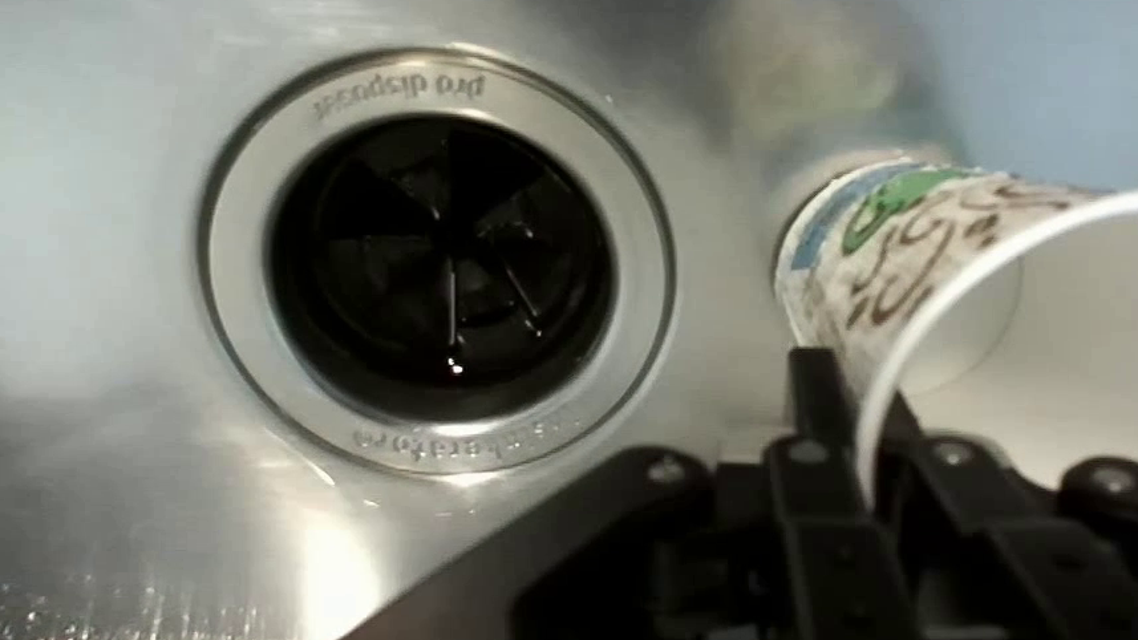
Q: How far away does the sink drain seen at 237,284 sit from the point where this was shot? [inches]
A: 9.5
